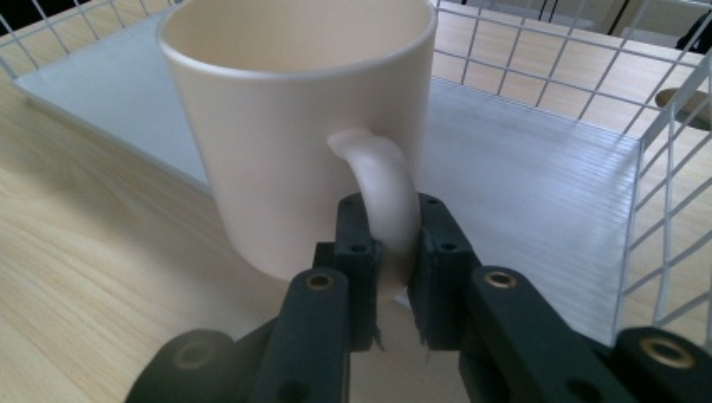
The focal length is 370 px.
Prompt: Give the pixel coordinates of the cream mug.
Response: [294, 126]

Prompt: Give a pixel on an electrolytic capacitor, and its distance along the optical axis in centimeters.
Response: There isn't an electrolytic capacitor in this view.

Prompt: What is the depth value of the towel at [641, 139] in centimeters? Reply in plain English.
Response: I don't see any towel in this image.

